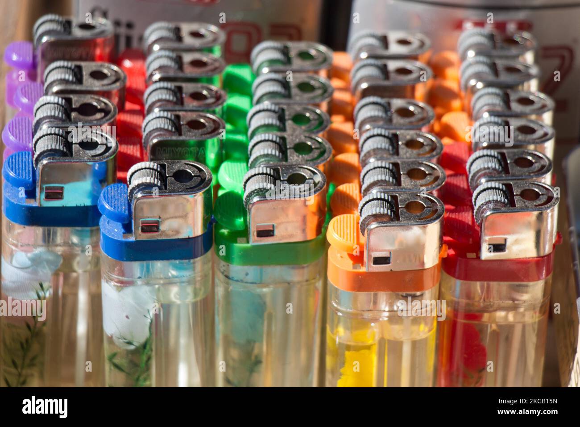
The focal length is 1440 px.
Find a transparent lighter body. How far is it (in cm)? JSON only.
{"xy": [159, 323], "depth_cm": 31.4}
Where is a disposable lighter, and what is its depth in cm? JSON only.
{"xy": [158, 277], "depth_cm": 30.9}
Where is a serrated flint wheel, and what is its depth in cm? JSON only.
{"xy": [489, 198], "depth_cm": 30.3}
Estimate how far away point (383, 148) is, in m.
0.323
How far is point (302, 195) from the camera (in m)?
0.303
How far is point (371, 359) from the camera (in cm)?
31.7
